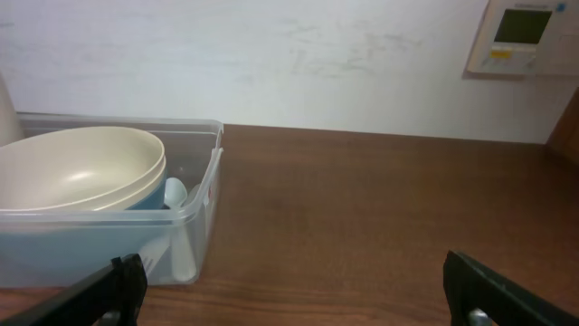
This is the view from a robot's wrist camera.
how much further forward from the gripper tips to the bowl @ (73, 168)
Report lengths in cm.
About 25.2 cm.

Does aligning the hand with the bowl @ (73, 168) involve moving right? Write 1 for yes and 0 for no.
0

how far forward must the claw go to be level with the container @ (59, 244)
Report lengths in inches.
Estimated 4.3 in.

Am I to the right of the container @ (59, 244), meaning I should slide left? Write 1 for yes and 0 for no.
1

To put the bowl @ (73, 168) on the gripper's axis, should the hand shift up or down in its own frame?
For pointing at the bowl @ (73, 168), the required vertical shift in the tool frame is down.

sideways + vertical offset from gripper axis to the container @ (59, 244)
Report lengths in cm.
The gripper should go 18.2 cm left and 8.5 cm down.

